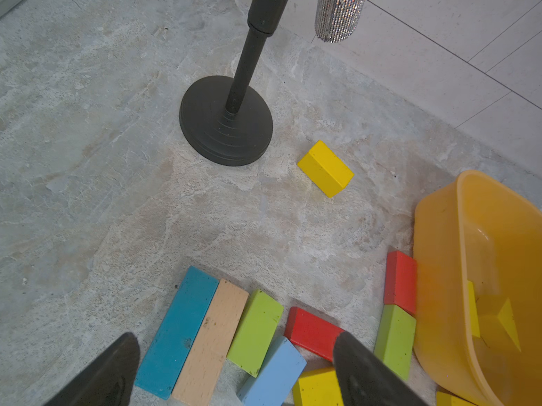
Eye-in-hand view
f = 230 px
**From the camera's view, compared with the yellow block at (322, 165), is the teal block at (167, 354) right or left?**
left

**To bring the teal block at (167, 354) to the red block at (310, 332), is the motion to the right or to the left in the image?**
right

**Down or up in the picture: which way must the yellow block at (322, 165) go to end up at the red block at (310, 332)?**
down

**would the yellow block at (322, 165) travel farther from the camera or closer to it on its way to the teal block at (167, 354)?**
closer

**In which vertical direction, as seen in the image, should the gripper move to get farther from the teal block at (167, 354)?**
up

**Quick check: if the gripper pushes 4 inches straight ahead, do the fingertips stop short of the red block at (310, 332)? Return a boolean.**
false

